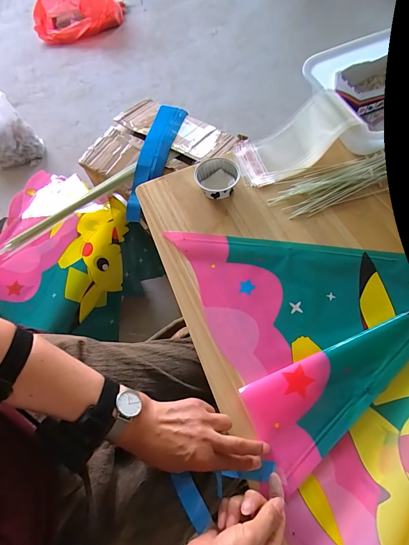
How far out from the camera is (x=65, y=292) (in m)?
0.82

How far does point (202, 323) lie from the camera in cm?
49.8

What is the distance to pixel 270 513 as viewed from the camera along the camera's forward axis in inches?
13.56

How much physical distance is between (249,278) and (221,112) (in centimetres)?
128.7

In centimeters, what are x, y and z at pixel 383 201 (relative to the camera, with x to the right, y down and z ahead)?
(33.0, -13.2, 57.4)

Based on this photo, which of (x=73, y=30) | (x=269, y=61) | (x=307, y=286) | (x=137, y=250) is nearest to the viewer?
(x=307, y=286)

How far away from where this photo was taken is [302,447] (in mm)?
415

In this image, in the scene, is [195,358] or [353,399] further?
[195,358]

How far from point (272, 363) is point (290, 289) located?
4.92 inches

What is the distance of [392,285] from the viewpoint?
1.657 feet

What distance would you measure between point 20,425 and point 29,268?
0.60m

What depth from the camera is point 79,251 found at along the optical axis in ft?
2.85

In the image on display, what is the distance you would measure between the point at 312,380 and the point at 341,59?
0.64 m

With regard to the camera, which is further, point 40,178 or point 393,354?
point 40,178

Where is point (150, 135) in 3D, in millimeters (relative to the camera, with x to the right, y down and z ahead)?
(-164, -415, 940)

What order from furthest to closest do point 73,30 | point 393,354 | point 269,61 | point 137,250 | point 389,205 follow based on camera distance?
point 73,30 > point 269,61 > point 137,250 > point 389,205 > point 393,354

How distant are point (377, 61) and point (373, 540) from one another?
83.8 centimetres

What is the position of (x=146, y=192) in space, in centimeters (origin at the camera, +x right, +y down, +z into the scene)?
(-11.7, -16.1, 62.4)

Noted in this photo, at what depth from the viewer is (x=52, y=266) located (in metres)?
0.87

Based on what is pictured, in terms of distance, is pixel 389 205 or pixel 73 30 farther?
pixel 73 30

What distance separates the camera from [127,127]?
982 mm

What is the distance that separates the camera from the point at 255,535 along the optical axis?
317 millimetres

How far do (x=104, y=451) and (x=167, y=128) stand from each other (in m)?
0.87
